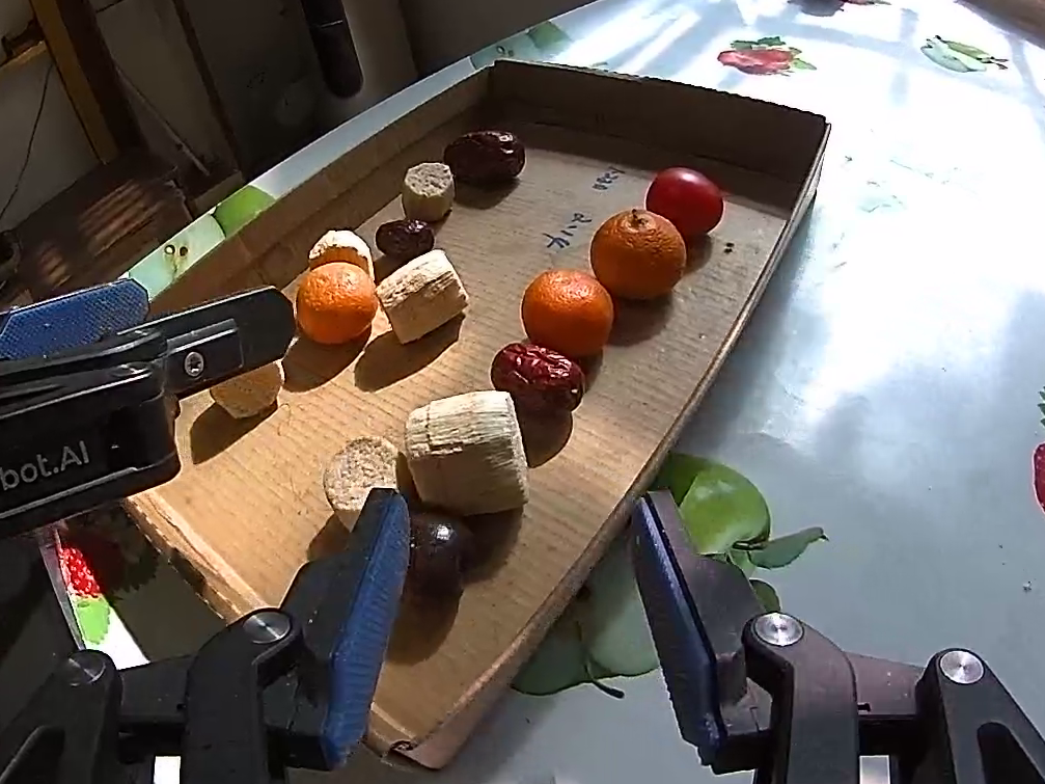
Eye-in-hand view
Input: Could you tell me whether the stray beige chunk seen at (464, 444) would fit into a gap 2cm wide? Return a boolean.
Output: False
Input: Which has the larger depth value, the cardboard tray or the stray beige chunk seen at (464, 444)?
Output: The cardboard tray
